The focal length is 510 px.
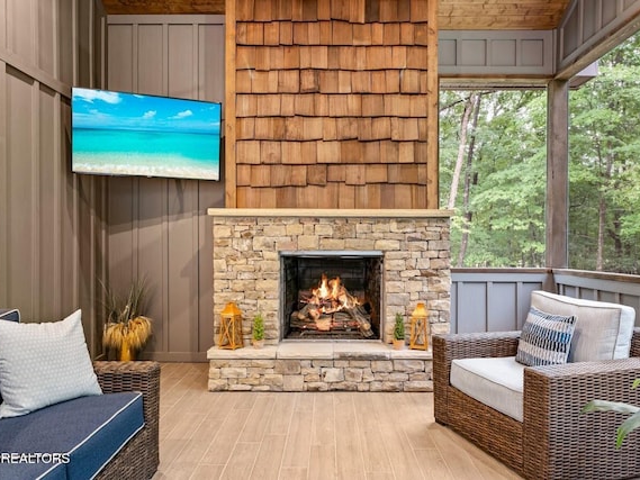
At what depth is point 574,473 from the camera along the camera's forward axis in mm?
2490

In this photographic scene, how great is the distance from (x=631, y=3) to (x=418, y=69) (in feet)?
5.36

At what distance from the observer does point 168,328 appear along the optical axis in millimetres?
5002

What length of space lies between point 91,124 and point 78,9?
1.10 meters

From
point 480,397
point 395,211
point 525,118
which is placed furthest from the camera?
point 525,118

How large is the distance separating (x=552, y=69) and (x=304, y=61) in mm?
2507

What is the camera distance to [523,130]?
5181 millimetres

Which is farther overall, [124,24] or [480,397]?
[124,24]

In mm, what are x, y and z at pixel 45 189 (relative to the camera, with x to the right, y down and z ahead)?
(-2100, -388, 3943)

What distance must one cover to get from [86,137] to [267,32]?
1769 millimetres

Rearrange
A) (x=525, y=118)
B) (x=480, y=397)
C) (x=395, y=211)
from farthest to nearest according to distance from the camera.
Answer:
1. (x=525, y=118)
2. (x=395, y=211)
3. (x=480, y=397)

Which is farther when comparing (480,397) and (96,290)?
(96,290)

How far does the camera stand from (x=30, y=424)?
2135 mm

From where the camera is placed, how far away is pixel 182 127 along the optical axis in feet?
14.7

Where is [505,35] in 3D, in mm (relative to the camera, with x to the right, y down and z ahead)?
(1842, -2032, 5044)

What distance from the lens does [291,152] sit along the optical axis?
4481 millimetres

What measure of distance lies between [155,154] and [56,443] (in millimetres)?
2964

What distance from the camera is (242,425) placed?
3.41 m

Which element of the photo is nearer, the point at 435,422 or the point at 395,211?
the point at 435,422

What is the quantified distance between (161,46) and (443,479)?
4.44 m

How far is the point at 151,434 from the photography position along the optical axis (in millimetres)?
2612

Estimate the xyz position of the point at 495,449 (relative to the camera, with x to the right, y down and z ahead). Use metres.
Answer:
(0.98, 1.17, 2.85)

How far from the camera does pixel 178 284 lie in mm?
4989
